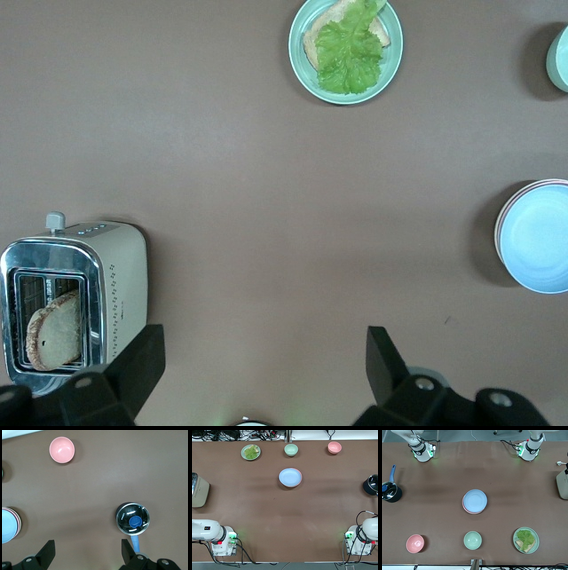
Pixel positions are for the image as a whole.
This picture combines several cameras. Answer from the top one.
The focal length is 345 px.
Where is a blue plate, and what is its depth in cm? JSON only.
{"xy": [537, 238], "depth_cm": 64.7}
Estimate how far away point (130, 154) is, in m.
0.64
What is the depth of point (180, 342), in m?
0.69
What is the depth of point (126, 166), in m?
0.64
